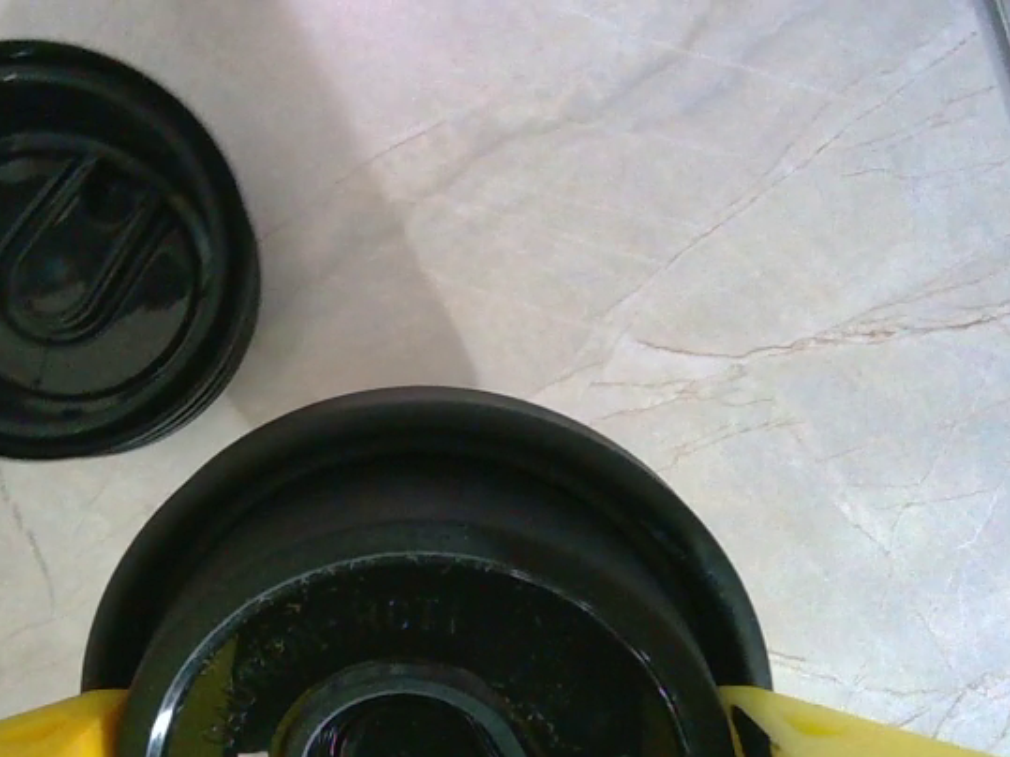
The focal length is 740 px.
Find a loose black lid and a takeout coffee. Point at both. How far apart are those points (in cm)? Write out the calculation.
Loose black lid: pixel (36, 244), depth ≈ 17.3 cm
Takeout coffee: pixel (420, 731), depth ≈ 8.7 cm
Offset across the image ≈ 12.2 cm
Depth offset = 17.3 - 8.7 = 8.6 cm
Straight-line distance = √(offset across the image² + depth offset²) = √(12.2² + 8.6²) = 14.9 cm
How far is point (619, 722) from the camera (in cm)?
8.3
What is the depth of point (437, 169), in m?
0.198
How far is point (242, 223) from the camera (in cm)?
16.2
